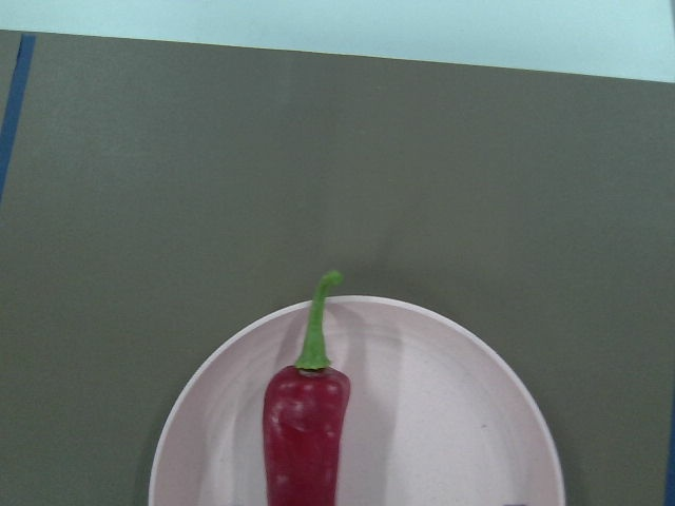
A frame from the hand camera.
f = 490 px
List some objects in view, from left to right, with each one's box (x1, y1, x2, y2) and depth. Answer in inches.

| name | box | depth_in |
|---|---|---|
| pink plate | [149, 296, 565, 506] | 10.3 |
| red chili pepper | [263, 271, 350, 506] | 9.2 |

